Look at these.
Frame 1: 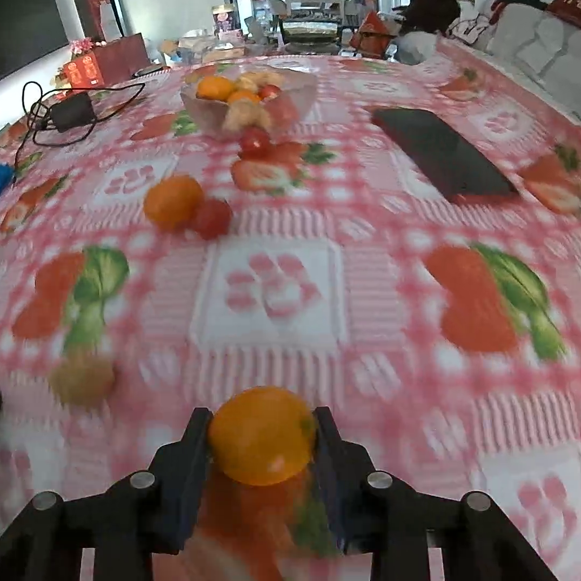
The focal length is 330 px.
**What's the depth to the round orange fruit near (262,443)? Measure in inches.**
Approximately 3.9 inches.

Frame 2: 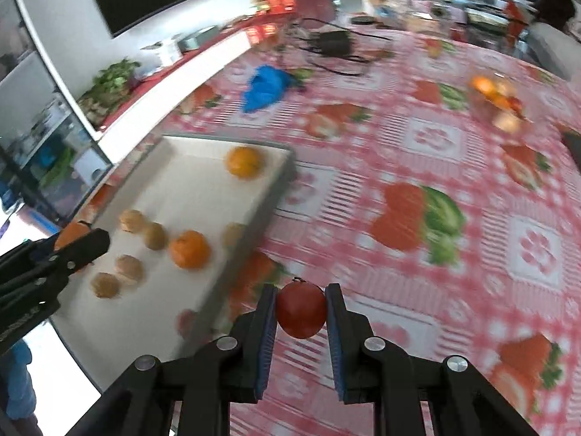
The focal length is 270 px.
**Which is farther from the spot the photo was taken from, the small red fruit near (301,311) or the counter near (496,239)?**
the counter

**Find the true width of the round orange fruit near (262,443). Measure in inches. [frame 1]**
Looks like 1.4 inches.

